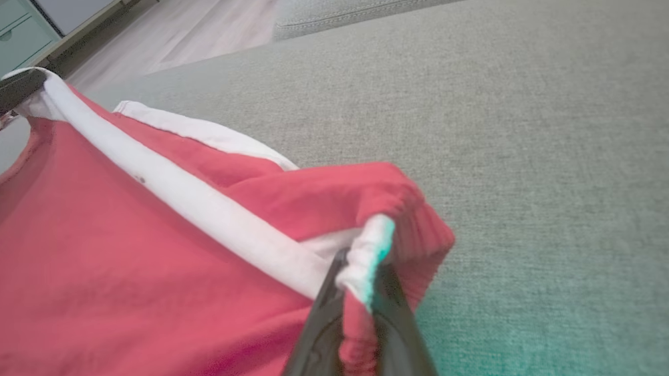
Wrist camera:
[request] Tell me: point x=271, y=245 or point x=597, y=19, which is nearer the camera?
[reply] point x=271, y=245
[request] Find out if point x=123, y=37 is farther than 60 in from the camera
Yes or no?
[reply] yes
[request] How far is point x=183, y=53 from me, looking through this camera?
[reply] ~65.6 in
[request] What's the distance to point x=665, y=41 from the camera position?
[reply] ~6.6 in
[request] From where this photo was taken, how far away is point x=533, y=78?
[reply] ~6.7 in
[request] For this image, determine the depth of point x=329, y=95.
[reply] ~8.4 in
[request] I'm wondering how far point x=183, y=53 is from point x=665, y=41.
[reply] ~71.7 in
